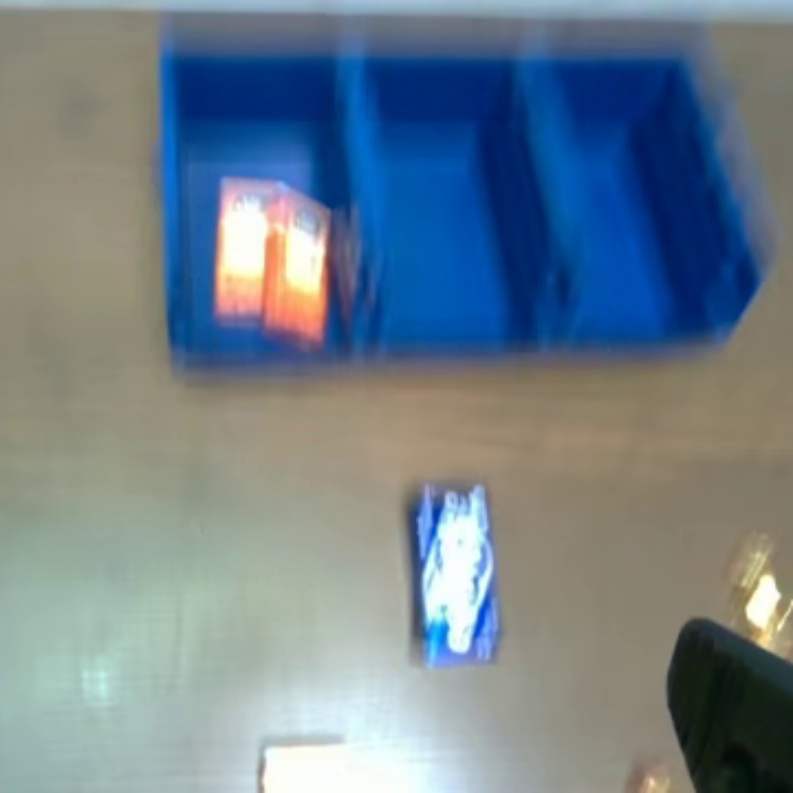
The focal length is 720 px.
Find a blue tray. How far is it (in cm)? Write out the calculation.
Location: (525, 175)
Edge pixels: (459, 58), (464, 353)
Span in the image = √((464 - 459)² + (353 - 58)²) = 295 px
Real span ≈ 16.5 cm
Distance = focal length · real span / span in the image = 720 · 16.5 / 295 = 40.3 cm
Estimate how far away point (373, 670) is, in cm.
34.3
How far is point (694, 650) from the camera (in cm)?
8.6
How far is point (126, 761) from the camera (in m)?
0.32
